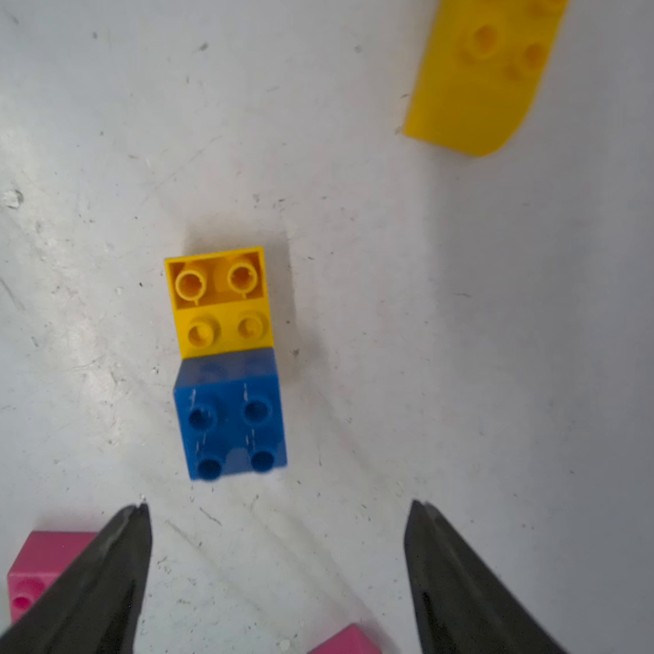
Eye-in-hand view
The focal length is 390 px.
If a robot used the pink brick at x=48, y=551's position as its estimate of where the small blue square plastic brick at x=226, y=387 is, which way would that estimate be off in the image, right or left? -> left
If the arm picks up the pink brick at x=48, y=551 and sets it down on the yellow brick at x=218, y=283, is its sideways motion in the image rightward? -> yes
In a NumPy image array indexed as img[row, col] with row 0 at the top, is the row index of the yellow brick at x=218, y=283 smaller than that of the pink brick at x=48, y=551? -> yes
In a per-half count of items, which half's total, left or right, does the small blue square plastic brick at x=226, y=387 add to? -> left
Treating the picture as a map oriented with north at the top, which is further south: the pink brick at x=48, y=551 or the yellow brick at x=218, y=283? -> the pink brick
